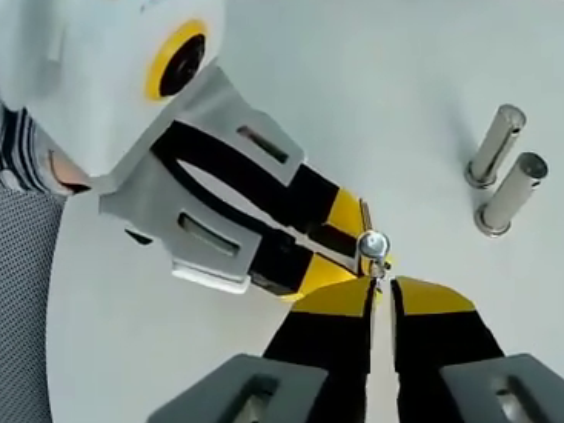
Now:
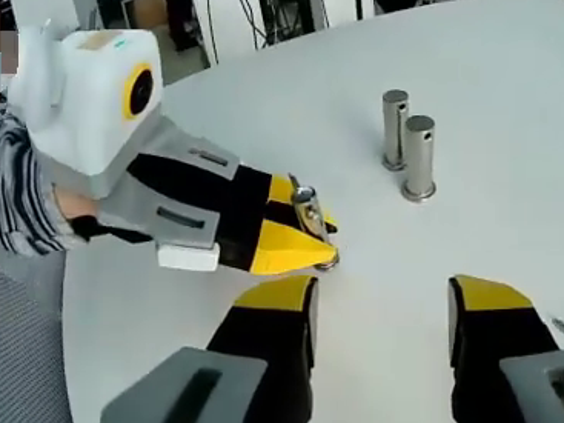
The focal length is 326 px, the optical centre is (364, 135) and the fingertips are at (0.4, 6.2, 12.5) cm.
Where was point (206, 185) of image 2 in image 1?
[253, 183]
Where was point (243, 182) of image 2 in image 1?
[300, 190]
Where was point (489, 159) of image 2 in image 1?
out of view
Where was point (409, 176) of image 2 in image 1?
[491, 204]
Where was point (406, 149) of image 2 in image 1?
[501, 177]
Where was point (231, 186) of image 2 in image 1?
[284, 194]
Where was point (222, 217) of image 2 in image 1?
[263, 242]
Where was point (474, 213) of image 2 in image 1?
[537, 268]
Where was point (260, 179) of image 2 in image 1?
[323, 190]
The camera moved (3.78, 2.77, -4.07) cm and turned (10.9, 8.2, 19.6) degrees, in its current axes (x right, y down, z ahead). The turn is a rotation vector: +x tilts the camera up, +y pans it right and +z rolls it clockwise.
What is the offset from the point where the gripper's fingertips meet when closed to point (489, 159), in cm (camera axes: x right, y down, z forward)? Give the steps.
Match in image 1: out of view, so can't triangulate
Depth ≈ 26.7 cm
Right of the camera ≈ 10.8 cm
Down from the camera ≈ 2.1 cm
From the fingertips = (right, down, depth) - fingertips = (10.8, 2.1, 26.7) - (0.4, 6.2, 12.5) = (10.4, -4.1, 14.2) cm
Would the fingertips close on that exact spot? no
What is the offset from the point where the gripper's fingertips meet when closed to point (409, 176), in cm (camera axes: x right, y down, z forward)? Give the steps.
Match in image 1: (491, 204)
Lens distortion: too large to triangulate
Depth ≈ 23.1 cm
Right of the camera = (x - centre x) × depth / focal length = (409 - 364) × 23.1 / 326 = 3.2 cm
Down from the camera = (y - centre y) × depth / focal length = (176 - 135) × 23.1 / 326 = 2.9 cm
From the fingertips = (right, down, depth) - fingertips = (3.2, 2.9, 23.1) - (0.4, 6.2, 12.5) = (2.8, -3.3, 10.6) cm
Would the fingertips close on that exact spot? no
